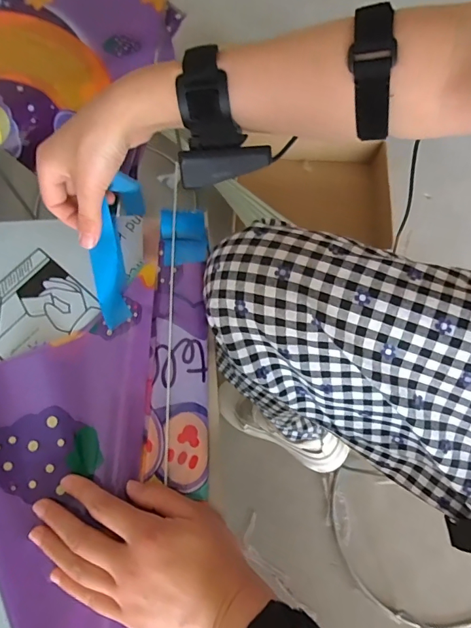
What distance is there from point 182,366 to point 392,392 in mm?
167

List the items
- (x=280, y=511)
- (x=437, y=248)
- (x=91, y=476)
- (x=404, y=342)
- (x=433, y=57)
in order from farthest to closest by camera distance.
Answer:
(x=437, y=248)
(x=280, y=511)
(x=91, y=476)
(x=404, y=342)
(x=433, y=57)

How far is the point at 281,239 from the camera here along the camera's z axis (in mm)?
308

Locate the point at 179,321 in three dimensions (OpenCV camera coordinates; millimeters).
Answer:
(-49, 7, 371)

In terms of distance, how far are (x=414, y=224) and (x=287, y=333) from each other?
86.3 centimetres

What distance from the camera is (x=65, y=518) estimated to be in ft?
1.033

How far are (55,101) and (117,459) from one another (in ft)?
1.350

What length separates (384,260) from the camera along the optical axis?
303 millimetres

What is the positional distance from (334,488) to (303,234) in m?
0.599

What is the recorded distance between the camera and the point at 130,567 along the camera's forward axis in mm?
289

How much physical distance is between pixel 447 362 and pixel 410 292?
54 mm

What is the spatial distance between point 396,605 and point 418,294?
64.9cm

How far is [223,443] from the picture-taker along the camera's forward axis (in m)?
0.768

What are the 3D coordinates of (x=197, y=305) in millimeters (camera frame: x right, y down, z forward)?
(-33, -8, 368)

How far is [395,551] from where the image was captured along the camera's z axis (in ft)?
2.332

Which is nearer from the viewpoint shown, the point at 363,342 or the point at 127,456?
the point at 363,342

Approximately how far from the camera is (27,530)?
1.058 feet

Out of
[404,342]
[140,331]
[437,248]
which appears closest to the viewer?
[404,342]

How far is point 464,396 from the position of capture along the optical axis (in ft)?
0.988

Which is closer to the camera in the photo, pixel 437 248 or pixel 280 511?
pixel 280 511

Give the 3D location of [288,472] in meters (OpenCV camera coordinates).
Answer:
(0.096, 0.287, 0.771)

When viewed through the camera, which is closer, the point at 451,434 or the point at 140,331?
the point at 451,434

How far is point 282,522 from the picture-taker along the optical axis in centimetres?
74.5
